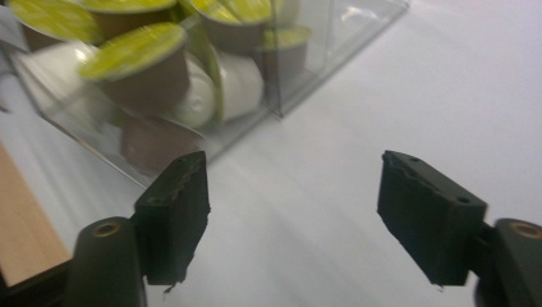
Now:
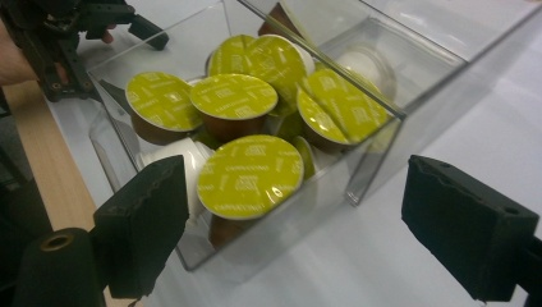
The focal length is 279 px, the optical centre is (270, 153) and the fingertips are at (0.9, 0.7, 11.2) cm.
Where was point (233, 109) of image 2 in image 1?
[121, 5]
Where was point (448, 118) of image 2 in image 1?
[361, 31]
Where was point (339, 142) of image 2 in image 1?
[230, 24]
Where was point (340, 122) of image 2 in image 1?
[231, 6]
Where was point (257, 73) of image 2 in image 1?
out of view
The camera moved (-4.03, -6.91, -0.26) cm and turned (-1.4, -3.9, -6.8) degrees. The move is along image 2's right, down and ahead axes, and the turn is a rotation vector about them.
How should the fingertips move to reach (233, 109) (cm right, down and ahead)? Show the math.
Match in image 1: (121, 5)
Lens distortion: small
Corrected for the turn = (121, 5) rotated by (1.4, 3.9, 6.8) degrees = (161, -14)
Shift in y = -14 - 109 = -123 px
Pixels from centre = -14 - 153 = -167 px
Depth = (focal length * move down - pixels from centre * move ahead) / shift = (279 * (-6.91) - (-167) * (-0.26)) / (-123) = (-1927.89 - 43.42) / (-123) = -1971.31 / (-123) = 16.0 cm
Right of the camera = (x - centre x) * depth / focal length = (233 - 270) * 16.0 / 279 = -2.1 cm
Down from the camera = (y - centre y) * depth / focal length = (109 - 153) * 16.0 / 279 = -2.5 cm
From the fingertips = (right, down, depth) - fingertips = (-2.1, -2.5, 16.0) - (0.9, 0.7, 11.2) = (-3.0, -3.2, 4.8) cm
Would closing now pinch that exact spot? no
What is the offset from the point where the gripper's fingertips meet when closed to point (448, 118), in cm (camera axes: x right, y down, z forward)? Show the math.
Match in image 1: (361, 31)
Lens distortion: small
Corrected for the turn = (361, 31) rotated by (1.4, 3.9, 6.8) degrees = (399, 33)
Shift in y = 33 - 118 = -85 px
Pixels from centre = 33 - 153 = -120 px
Depth = (focal length * move down - pixels from centre * move ahead) / shift = (279 * (-6.91) - (-120) * (-0.26)) / (-85) = (-1927.89 - 31.2) / (-85) = -1959.09 / (-85) = 23.0 cm
Right of the camera ~ 14.8 cm
Down from the camera ~ -2.9 cm
From the fingertips = (right, down, depth) - fingertips = (14.8, -2.9, 23.0) - (0.9, 0.7, 11.2) = (13.9, -3.6, 11.8) cm
Would closing now pinch that exact spot? no
